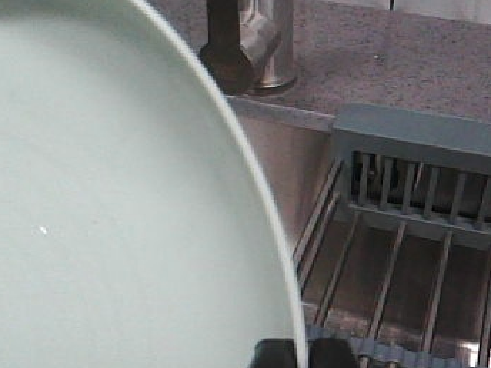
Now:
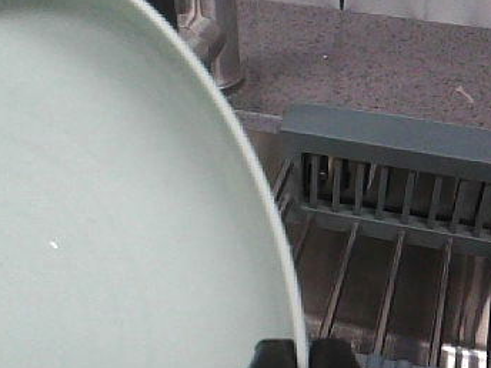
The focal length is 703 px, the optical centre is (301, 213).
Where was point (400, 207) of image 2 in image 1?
[448, 207]
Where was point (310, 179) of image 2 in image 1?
[359, 177]
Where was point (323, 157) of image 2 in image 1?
[372, 156]
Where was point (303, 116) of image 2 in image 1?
[355, 114]
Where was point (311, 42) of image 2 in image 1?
[362, 42]
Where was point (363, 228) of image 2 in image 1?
[410, 228]
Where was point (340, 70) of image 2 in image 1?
[391, 70]
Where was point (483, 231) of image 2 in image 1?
out of view
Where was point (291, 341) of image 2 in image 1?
on the gripper
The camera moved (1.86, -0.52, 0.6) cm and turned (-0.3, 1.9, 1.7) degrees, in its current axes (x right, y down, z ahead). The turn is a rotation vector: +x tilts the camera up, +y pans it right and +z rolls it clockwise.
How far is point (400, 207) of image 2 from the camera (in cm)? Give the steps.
Match in image 1: (448, 207)
Lens distortion: small
Corrected for the turn = (448, 207) rotated by (0.3, -1.9, -1.7) degrees = (424, 199)
Parallax in x = 424 - 400 = 24 px
Pixels from centre = 424 - 301 = 123 px
Depth = (focal length * move right - pixels from centre * move ahead) / parallax = (703 * 1.86 - 123 * 0.6) / 24 = (1307.58 - 73.8) / 24 = 1233.78 / 24 = 51.4 cm
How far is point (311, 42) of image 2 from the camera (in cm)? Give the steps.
Match in image 1: (362, 42)
Lens distortion: small
Corrected for the turn = (362, 42) rotated by (0.3, -1.9, -1.7) degrees = (333, 37)
Parallax in x = 333 - 311 = 22 px
Pixels from centre = 333 - 301 = 32 px
Depth = (focal length * move right - pixels from centre * move ahead) / parallax = (703 * 1.86 - 32 * 0.6) / 22 = (1307.58 - 19.2) / 22 = 1288.38 / 22 = 58.6 cm
